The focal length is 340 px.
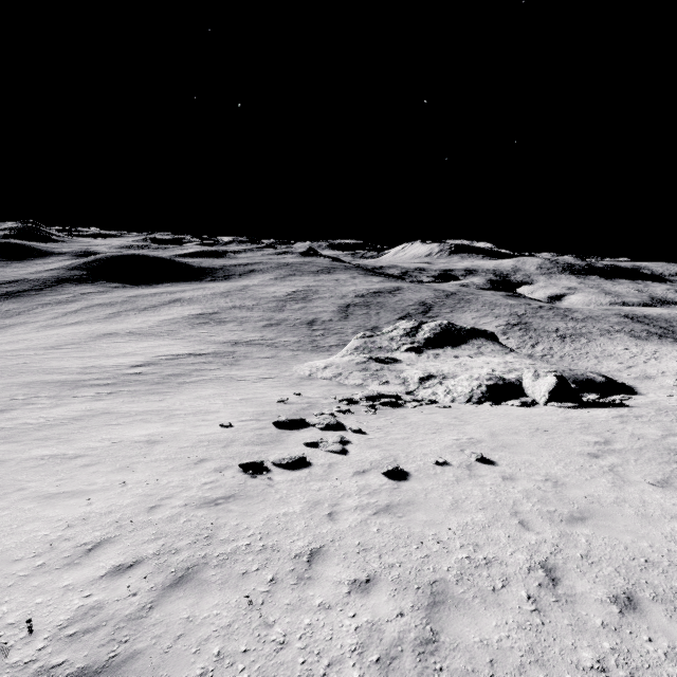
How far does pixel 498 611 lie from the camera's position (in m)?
5.08

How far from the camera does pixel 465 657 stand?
4395 mm

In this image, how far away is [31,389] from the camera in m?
21.0

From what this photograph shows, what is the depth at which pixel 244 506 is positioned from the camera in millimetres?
7926

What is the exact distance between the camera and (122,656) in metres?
4.32

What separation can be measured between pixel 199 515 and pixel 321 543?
2907 millimetres

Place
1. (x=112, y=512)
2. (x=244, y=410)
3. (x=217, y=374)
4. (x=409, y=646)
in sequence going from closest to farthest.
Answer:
1. (x=409, y=646)
2. (x=112, y=512)
3. (x=244, y=410)
4. (x=217, y=374)

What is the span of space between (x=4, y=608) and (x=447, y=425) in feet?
45.6

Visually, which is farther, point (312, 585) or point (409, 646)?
point (312, 585)

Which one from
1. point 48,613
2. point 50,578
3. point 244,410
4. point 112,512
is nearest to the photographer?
point 48,613

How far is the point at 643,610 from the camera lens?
204 inches

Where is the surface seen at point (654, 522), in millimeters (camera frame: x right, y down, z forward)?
(6909, 4016, 7406)

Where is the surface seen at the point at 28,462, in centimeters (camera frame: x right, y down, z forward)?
(-961, 385, 1048)

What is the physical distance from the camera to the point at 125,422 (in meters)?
15.0

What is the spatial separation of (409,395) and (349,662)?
21.5 m

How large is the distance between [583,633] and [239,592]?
5.05 m

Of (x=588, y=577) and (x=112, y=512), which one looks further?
(x=112, y=512)

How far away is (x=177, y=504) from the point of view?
26.3 ft

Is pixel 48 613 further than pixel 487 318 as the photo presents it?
No

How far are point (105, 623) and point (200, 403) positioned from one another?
14.9 m

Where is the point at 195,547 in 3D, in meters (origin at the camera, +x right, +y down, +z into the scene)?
(-2.72, 3.96, 6.42)

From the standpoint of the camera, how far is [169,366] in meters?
30.3

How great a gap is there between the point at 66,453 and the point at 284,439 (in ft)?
23.6
